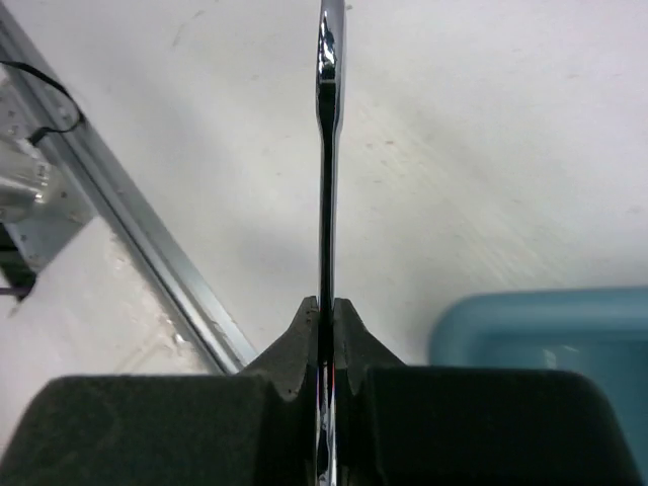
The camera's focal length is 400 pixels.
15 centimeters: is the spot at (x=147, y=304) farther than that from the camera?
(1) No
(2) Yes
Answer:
(2) Yes
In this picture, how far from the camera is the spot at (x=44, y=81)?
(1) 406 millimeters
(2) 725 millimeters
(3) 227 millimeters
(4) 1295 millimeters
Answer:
(1) 406 millimeters
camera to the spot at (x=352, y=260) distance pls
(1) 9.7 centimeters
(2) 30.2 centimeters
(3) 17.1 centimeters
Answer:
(2) 30.2 centimeters
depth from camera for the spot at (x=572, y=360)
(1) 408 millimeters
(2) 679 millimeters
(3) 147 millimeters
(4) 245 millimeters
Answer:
(4) 245 millimeters
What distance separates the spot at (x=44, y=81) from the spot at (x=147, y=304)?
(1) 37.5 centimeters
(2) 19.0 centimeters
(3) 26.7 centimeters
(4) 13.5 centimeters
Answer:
(3) 26.7 centimeters
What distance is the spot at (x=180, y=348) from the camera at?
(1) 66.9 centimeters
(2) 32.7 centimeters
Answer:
(2) 32.7 centimeters
